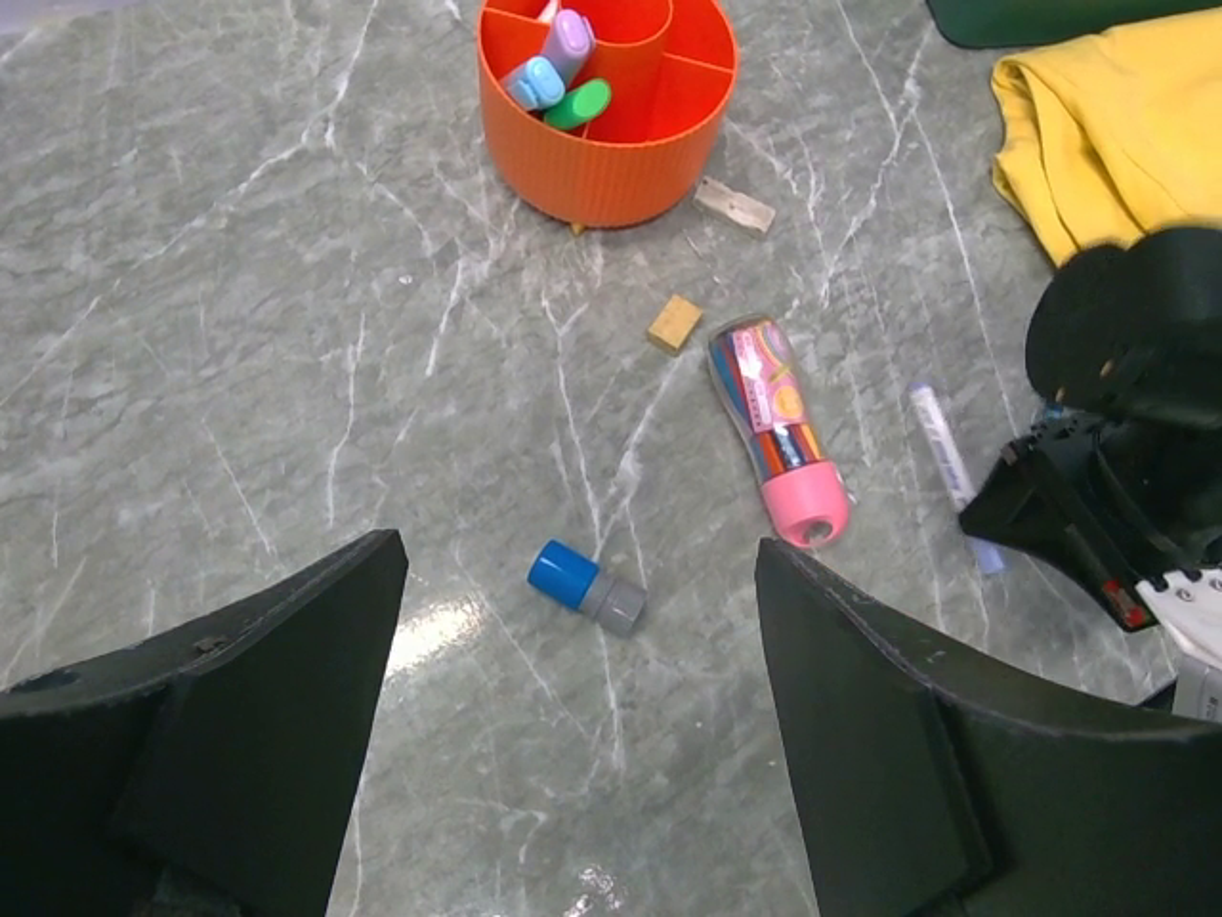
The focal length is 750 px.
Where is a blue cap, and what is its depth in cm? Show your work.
Location: (562, 572)
Edges: (537, 559), (587, 588)
Size in the image = √((587 - 537)² + (588 - 559)²) = 58 px
Real size ≈ 3.0 cm
Depth = focal length × real size / size in the image = 750 × 3.0 / 58 = 38.8 cm
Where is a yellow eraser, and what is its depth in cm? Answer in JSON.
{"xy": [676, 319], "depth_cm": 46.2}
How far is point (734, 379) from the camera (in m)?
0.43
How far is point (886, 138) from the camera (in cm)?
54.6
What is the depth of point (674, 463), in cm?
44.6
